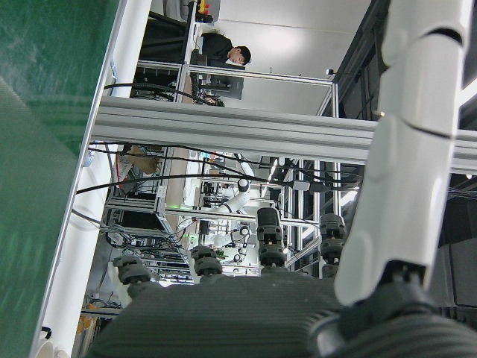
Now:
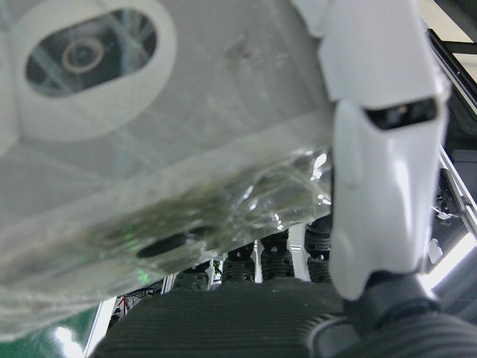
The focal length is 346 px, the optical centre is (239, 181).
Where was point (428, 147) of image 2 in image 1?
moved
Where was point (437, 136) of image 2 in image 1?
moved
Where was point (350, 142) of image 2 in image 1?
moved
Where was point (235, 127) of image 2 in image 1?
out of view
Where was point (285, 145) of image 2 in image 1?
out of view
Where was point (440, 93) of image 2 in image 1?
moved
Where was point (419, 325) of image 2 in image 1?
on the gripper
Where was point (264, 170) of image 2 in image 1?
out of view
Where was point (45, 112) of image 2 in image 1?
out of view
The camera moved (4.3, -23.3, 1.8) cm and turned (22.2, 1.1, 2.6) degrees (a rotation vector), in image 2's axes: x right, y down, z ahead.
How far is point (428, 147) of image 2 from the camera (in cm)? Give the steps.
Same point in image 1: it moved, so can't triangulate
Depth ≈ 11.0 cm
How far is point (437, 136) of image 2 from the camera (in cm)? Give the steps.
Same point in image 1: it moved, so can't triangulate
Depth ≈ 11.0 cm
